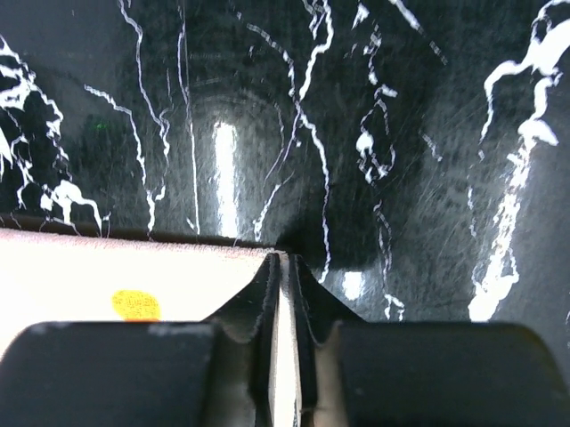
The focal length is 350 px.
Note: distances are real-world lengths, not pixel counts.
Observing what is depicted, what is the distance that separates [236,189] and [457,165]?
8.5cm

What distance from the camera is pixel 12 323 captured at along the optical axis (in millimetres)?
204

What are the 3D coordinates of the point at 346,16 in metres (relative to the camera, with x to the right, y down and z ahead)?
(0.019, -0.066, 0.114)

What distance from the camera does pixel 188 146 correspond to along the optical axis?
0.14 metres

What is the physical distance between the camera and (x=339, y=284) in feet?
0.50

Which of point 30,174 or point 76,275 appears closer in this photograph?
point 30,174

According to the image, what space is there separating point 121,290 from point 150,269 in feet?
0.08

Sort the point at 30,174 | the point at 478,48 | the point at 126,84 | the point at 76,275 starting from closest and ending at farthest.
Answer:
the point at 478,48 → the point at 126,84 → the point at 30,174 → the point at 76,275

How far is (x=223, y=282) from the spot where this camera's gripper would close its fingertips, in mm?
35

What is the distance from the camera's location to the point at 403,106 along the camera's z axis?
12.1cm

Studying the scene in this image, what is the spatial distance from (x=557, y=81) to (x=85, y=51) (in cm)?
16.8

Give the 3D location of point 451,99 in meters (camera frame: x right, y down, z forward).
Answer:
(0.055, -0.040, 0.118)

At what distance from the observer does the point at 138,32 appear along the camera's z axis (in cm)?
12.7

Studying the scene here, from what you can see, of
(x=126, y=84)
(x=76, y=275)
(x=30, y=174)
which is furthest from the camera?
(x=76, y=275)

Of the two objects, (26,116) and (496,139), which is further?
(26,116)

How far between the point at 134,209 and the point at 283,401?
0.12m

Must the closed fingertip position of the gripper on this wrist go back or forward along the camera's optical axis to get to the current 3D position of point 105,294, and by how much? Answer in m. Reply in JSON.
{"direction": "forward", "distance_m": 0.033}

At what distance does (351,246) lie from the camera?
14.5cm

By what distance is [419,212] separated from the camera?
135 millimetres

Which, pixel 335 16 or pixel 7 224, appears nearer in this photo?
pixel 335 16

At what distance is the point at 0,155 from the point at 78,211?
0.139 ft

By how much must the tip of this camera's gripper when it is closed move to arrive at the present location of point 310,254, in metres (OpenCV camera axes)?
(0.011, -0.003, 0.000)

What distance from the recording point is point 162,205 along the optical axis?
0.502 feet

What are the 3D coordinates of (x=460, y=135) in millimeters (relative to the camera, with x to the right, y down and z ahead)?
(60, -29, 122)

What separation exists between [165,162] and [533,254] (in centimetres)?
15.1

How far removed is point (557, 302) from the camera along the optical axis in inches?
5.46

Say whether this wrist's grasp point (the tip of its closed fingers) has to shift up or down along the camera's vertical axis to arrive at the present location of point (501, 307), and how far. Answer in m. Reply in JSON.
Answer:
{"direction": "down", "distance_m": 0.018}
